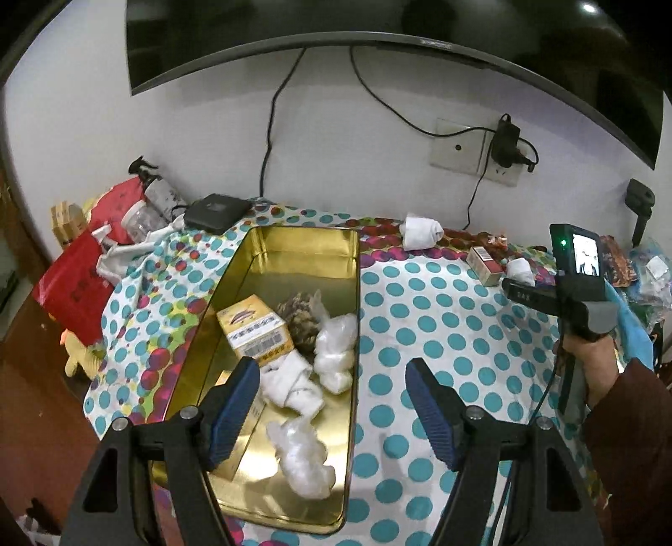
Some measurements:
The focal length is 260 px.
Question: what is distance of the gold tin at (303,248) to the camera
(in mm)
Answer: ~366 millimeters.

Question: For my depth test, please say which of point (129,242) and the yellow box at (254,330) is the farther object.
Answer: Point (129,242).

Question: How far is point (221,236) from me, looking through this camera (mm)?
Answer: ~413 millimeters.

Question: Pick the farther one: point (364,82) or point (420,491).
Answer: Point (364,82).

Question: Which one's nearer, point (379,295) or the pine cone at (300,319)?
Answer: The pine cone at (300,319).

Question: Check whether the distance from the camera to point (409,428) exceeds 100 millimeters.
Answer: Yes.

